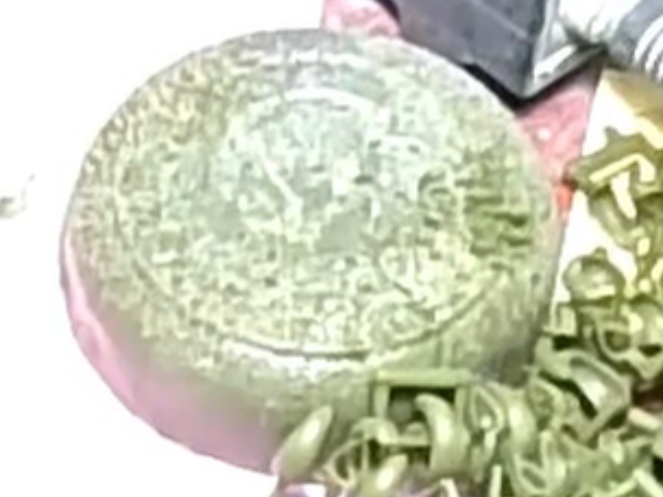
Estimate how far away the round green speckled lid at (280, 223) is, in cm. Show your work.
Endpoints: (61, 248), (560, 248)
Physical size: about 10.9 cm
Size in pixels = 560 - 61 = 499 px
Focal length: about 1700 px
Distance = focal length * physical size / size in pixels = 1700 * 10.9 / 499 = 37.1 cm
